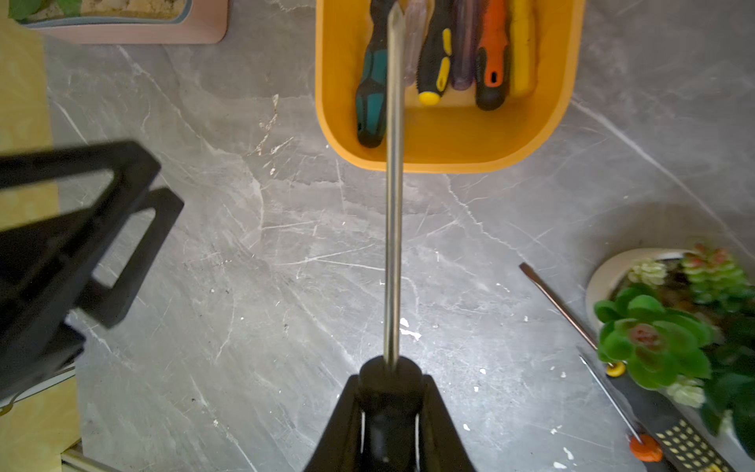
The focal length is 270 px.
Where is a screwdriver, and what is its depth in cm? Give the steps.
Position in the image: (433, 67)
Edge pixels: (420, 51), (451, 54)
Span in the image = sqrt((451 - 420)**2 + (54 - 51)**2) = 31 px
Actual span ~ 2.4 cm
Depth = focal length * actual span / span in the image = 270 * 2.4 / 31 = 20.9 cm
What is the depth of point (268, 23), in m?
0.27
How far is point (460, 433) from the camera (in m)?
0.25
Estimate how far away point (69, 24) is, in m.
0.29
